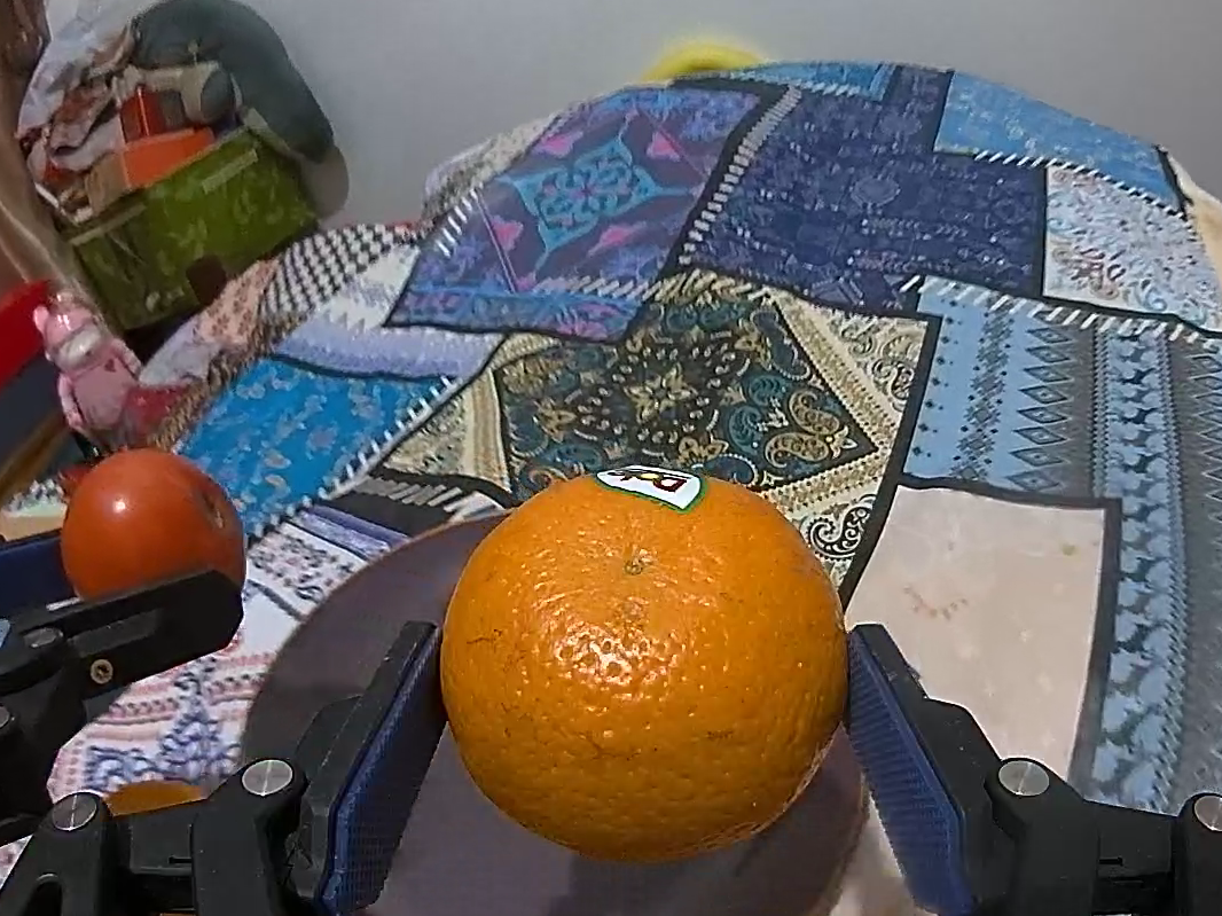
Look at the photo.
Is the list [the red tomato at 146,517, the bigger orange at 643,642] already sorted by image x from largest to smallest, with x growing rightward? no
If the photo were rotated 180 degrees, which side of the red tomato at 146,517 would the bigger orange at 643,642 be on, right or left? left
